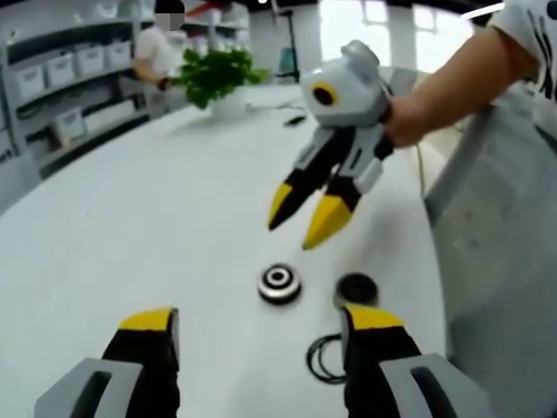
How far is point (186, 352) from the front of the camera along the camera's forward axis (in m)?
0.170

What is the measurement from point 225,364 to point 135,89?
3104mm

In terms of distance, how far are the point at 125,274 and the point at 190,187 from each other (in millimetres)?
217

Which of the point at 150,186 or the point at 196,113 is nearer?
the point at 150,186

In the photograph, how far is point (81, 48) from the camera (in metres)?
1.343

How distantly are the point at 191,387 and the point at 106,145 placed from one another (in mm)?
1087

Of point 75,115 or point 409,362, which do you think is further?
point 75,115

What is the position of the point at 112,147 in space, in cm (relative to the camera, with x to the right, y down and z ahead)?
(-67.7, -25.1, 77.5)

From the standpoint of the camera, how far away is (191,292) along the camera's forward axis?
227 mm

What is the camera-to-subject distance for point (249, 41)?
3.713m

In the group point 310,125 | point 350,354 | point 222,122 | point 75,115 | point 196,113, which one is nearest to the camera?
point 350,354

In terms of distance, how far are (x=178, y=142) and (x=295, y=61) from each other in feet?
5.545

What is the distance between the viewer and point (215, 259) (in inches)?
10.52

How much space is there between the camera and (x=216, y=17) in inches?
105.15

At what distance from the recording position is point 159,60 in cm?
126.0

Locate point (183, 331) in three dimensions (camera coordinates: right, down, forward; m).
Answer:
(-0.086, 0.117, 0.188)

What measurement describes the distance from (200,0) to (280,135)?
164.08 inches

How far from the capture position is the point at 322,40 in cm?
388.5

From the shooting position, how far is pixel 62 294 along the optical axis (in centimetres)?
20.3

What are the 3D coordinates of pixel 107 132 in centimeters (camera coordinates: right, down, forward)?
(-187.8, -83.7, 201.3)

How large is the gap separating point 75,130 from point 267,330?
7.805 ft

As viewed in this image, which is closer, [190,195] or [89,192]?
[190,195]

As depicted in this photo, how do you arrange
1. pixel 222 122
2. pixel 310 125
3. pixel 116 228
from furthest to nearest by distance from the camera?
pixel 222 122 > pixel 310 125 > pixel 116 228
